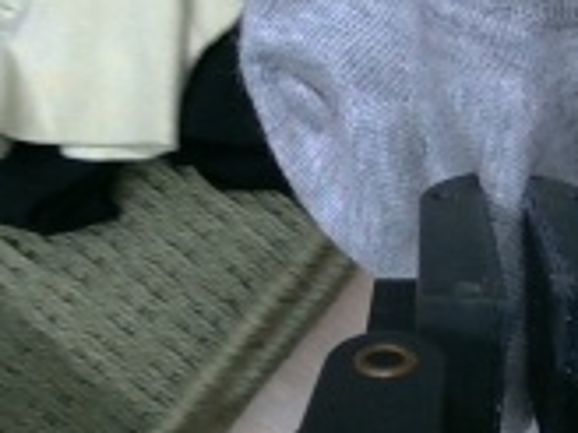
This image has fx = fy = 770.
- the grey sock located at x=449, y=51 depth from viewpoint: 9.3 cm.
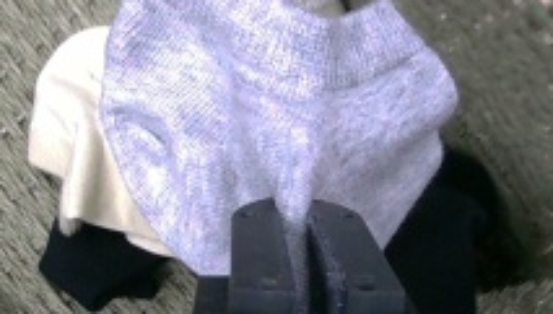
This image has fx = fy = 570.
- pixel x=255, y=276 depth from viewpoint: 7.8 cm.
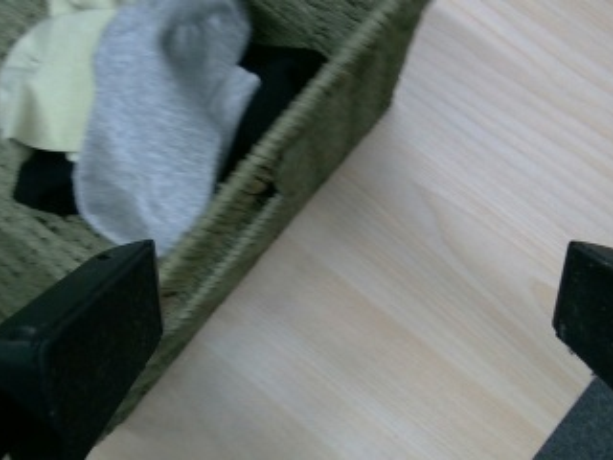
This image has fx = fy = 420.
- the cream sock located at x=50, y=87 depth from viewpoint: 22.7 cm.
